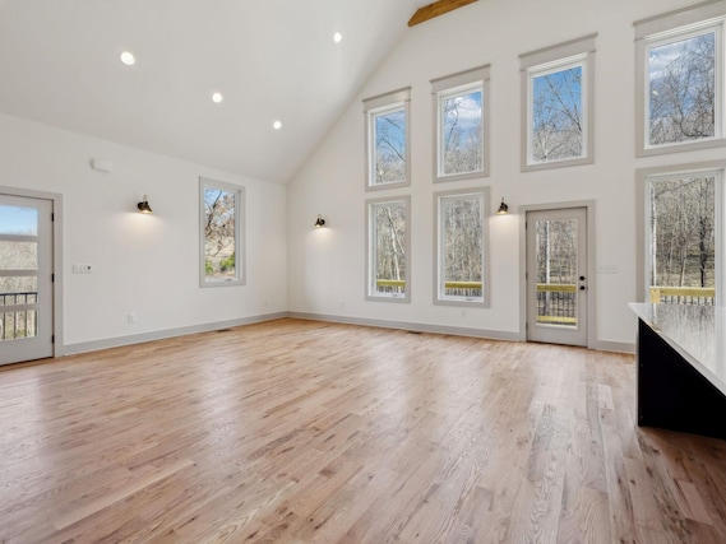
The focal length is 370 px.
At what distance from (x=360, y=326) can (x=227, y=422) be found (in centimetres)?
414

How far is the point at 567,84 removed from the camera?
5.05 meters

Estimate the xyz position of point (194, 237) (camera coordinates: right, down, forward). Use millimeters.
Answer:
(-2784, -574, 6233)

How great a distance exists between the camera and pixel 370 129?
6835 mm

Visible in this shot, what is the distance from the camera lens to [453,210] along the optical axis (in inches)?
235

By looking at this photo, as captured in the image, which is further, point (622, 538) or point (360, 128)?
point (360, 128)

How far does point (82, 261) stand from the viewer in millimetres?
4908

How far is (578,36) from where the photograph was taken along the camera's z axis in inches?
190

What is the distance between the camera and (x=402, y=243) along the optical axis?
6468 millimetres

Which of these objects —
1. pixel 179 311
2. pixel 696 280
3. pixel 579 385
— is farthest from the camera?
pixel 179 311

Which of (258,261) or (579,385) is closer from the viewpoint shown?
(579,385)

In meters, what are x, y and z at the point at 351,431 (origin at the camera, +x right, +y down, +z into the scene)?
(-0.07, 1.07, 2.46)

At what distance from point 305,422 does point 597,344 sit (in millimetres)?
4089

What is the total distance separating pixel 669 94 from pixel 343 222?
201 inches

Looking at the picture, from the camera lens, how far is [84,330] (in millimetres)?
4943

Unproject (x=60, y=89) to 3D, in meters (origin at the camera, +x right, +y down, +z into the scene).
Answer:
(-3.43, -2.08, 4.33)

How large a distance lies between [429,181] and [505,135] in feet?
4.41

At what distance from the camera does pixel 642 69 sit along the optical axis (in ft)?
14.7

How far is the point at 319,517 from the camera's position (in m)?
1.62

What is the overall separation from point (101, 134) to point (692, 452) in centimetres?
680

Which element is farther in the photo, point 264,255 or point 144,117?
point 264,255

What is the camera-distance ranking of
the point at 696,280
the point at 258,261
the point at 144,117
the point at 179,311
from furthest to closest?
the point at 258,261, the point at 179,311, the point at 144,117, the point at 696,280

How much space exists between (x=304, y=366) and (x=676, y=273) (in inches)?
183
